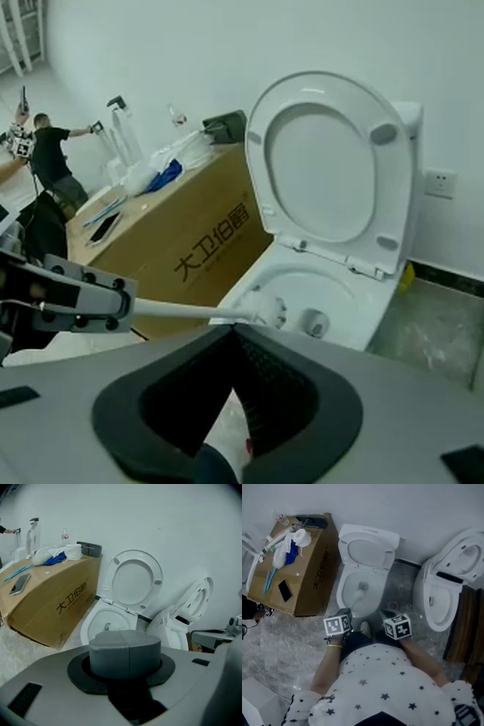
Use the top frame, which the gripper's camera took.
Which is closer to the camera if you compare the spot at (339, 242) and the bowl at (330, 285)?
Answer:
The spot at (339, 242).
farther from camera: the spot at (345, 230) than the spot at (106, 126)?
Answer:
No.
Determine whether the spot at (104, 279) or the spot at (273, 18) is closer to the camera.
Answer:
The spot at (104, 279).
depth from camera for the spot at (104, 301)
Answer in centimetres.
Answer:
Roughly 18.4 centimetres.
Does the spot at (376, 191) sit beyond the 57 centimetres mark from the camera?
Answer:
No.
